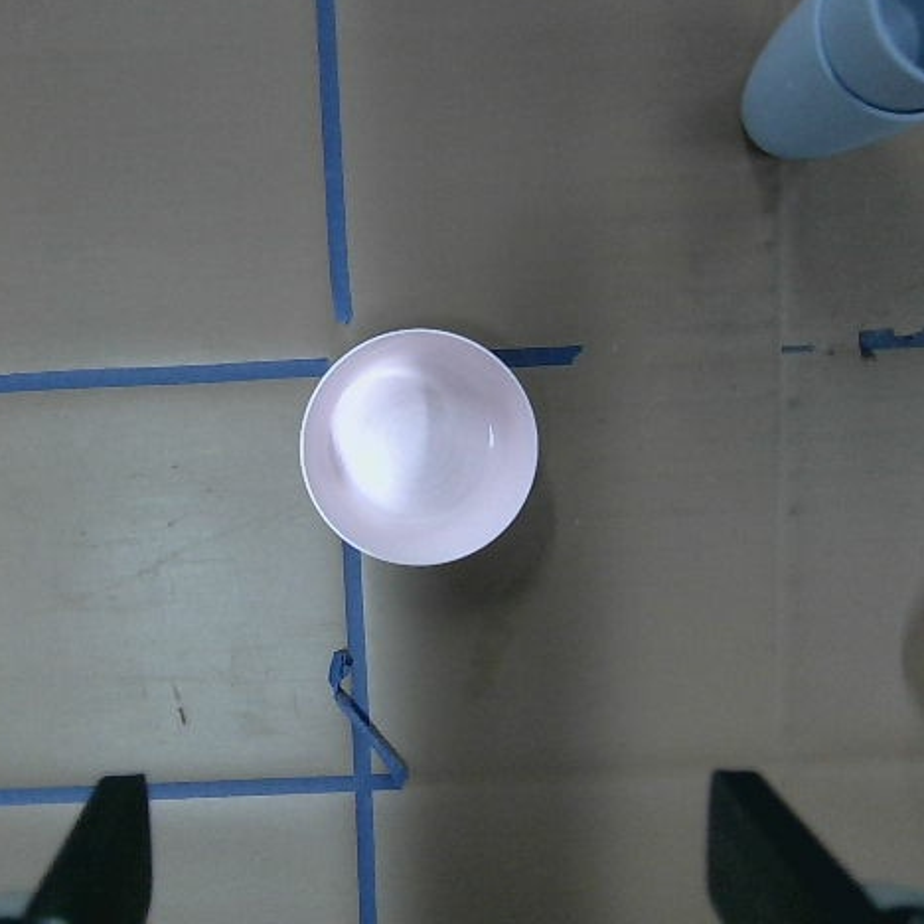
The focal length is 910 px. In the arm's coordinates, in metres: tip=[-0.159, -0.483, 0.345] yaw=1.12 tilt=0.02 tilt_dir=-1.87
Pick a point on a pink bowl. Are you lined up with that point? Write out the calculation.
Pink bowl: at (417, 449)
Where the gripper would land: (397, 490)
Error right in the image ≈ 0.010 m
Error up in the image ≈ 0.023 m
Image right, in the arm's axes = (cos(yaw), sin(yaw)) = (cos(1.12), sin(1.12)) = (0.436, 0.900)
Image up, in the arm's axes = (-sin(yaw), cos(yaw)) = (-0.900, 0.436)
Move = error right × image right + error up × image up = 0.010 × (0.436, 0.900) + 0.023 × (-0.900, 0.436) = (-0.016, 0.019) m
Target = tip + move = (-0.159, -0.483) + (-0.016, 0.019) = (-0.175, -0.464) m
Length of the move = √((-0.016)² + 0.019²) = 0.025 m
Lined up (within 0.02 m)? 0.025 ≥ 0.02, so no
